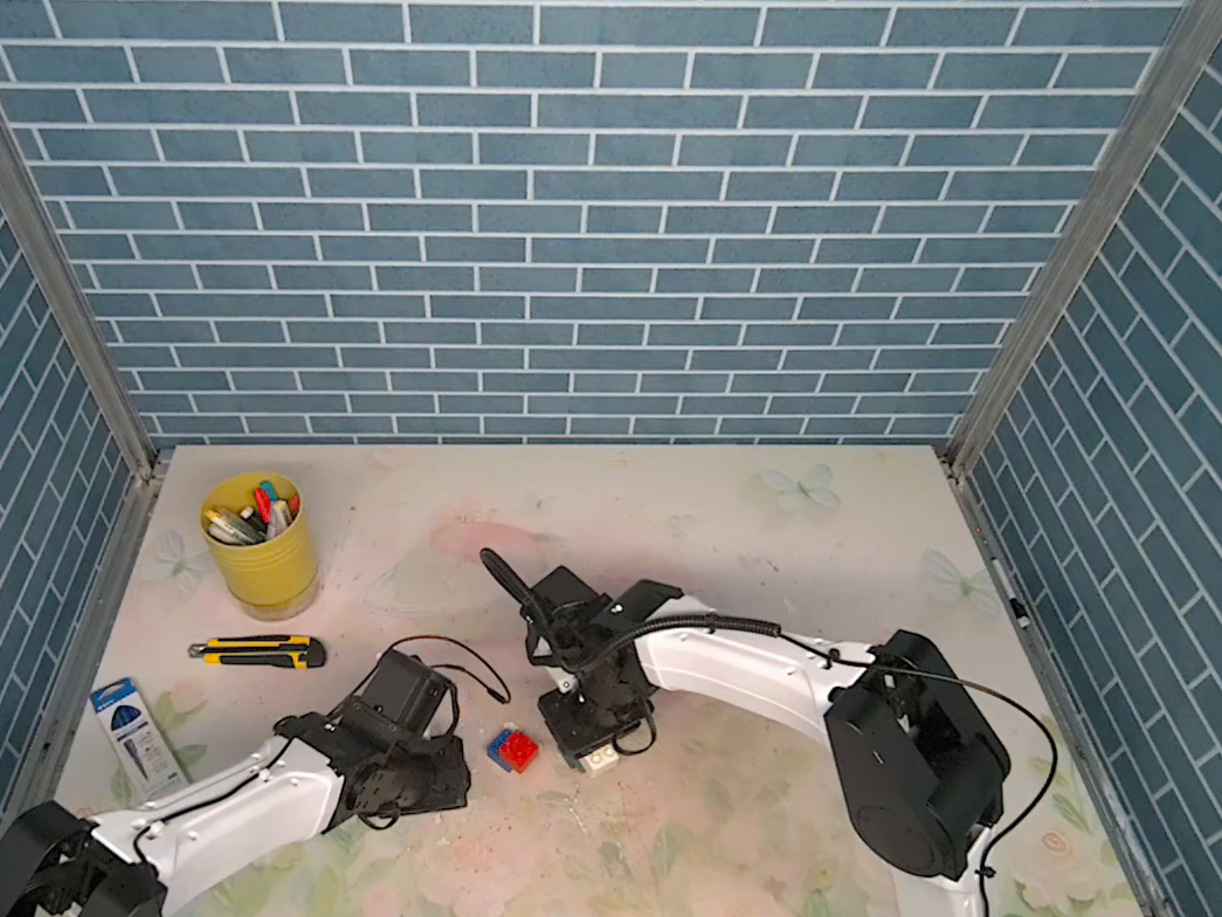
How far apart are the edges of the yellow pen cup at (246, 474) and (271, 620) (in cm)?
17.8
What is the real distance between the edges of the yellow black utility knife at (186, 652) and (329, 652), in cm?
17.1
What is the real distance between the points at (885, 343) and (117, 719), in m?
1.05
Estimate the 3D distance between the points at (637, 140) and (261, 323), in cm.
51.3
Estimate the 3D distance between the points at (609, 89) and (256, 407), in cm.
63.4
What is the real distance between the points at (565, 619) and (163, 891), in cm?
40.2
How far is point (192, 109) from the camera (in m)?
0.89
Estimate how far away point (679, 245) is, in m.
1.01
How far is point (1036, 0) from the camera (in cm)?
82.0
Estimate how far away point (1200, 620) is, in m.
0.84
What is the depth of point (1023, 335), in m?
1.10
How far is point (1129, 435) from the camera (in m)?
0.93
